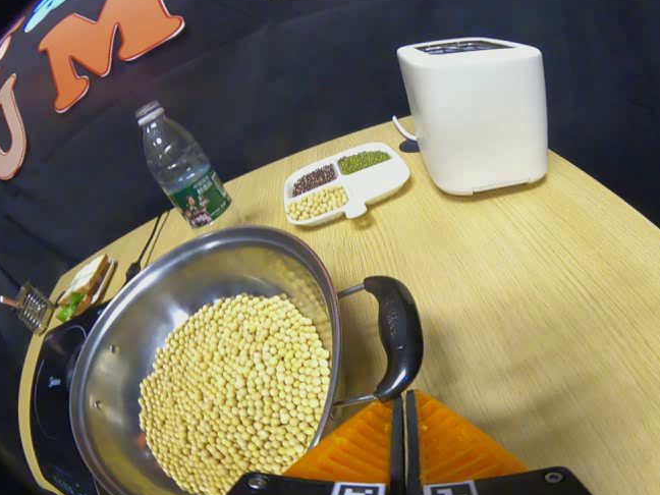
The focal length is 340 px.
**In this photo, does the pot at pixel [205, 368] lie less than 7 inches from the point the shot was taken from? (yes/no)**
No.

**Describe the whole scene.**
A light wooden table stands against a dark backdrop with large colourful letters at the upper left. A big metal pan of pale yellow beans sits at the left, with an orange and black gripper at its black handle. Behind it are a clear bottle with a green label, a white divided dish of beans and a white appliance that looks like a toaster.

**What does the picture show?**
A gripper is at the handle of a metal pan of pale yellow beans on a wooden table, with a bottle, a divided dish and a white appliance behind it.

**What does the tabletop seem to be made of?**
Light wood or wood-look laminate

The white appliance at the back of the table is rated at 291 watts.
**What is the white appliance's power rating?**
291 watts

